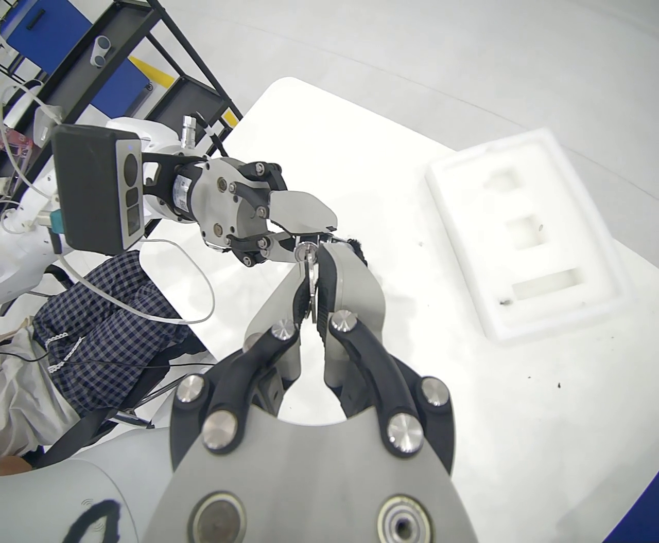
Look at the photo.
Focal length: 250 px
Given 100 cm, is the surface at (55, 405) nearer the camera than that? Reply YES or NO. YES
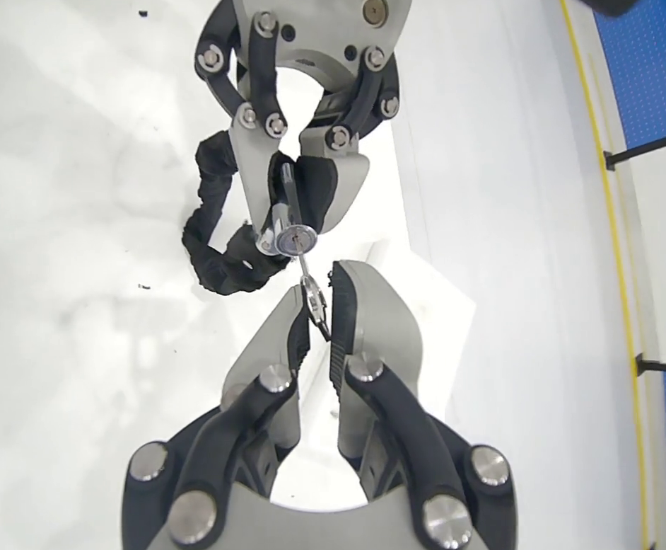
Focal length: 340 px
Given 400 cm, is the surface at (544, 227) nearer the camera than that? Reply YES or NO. YES
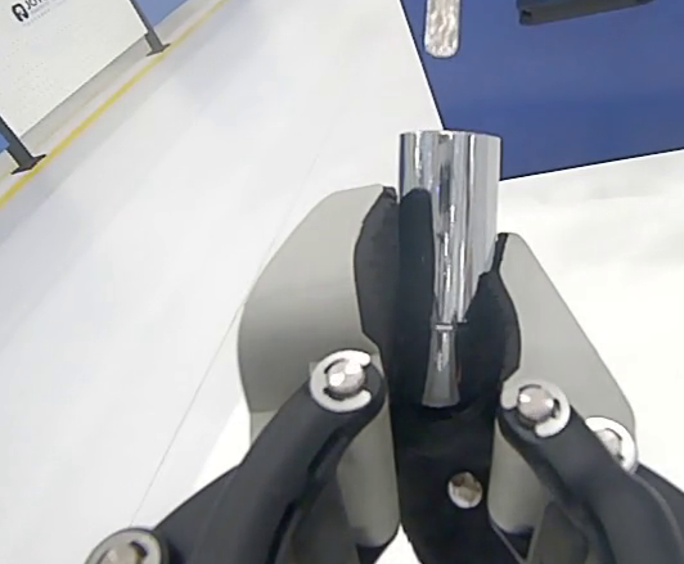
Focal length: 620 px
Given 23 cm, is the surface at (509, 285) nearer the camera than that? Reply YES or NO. YES
